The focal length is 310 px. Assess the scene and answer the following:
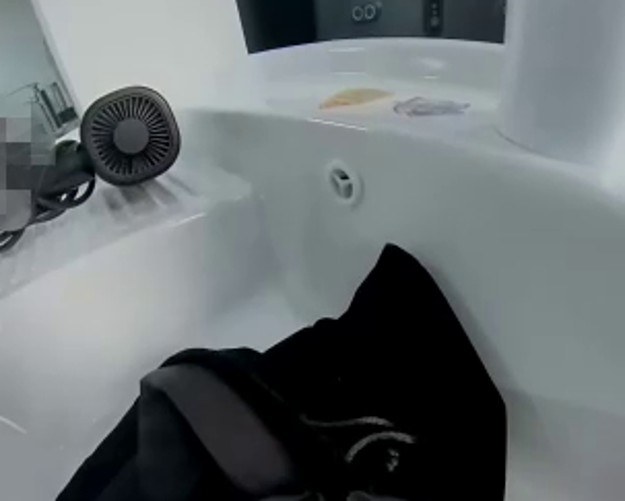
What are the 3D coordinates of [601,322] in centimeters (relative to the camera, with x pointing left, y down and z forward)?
(-10.0, 1.9, 8.1)

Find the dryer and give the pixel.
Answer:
[126,135]

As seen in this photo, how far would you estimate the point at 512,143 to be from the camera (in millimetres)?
108

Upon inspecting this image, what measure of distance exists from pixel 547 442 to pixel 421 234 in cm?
11.6

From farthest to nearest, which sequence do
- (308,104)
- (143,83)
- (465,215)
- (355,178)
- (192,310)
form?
(143,83) → (192,310) → (308,104) → (355,178) → (465,215)

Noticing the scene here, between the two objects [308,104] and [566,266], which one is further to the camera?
[308,104]

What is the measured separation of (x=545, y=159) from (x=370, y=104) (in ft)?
0.352

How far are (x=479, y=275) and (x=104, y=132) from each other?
25.0 centimetres

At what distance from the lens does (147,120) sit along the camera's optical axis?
0.712 ft

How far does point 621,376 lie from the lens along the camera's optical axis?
7.4cm

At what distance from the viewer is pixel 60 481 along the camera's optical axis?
156 millimetres

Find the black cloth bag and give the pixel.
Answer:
[289,409]

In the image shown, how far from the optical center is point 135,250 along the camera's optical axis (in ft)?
0.689

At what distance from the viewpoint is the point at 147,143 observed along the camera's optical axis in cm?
22.1

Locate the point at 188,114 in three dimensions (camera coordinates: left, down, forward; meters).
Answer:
(0.123, -0.140, 0.310)

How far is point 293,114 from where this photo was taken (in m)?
0.192

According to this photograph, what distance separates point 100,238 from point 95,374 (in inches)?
3.93

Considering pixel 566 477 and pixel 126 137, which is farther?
pixel 126 137

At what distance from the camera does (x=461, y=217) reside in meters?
0.121
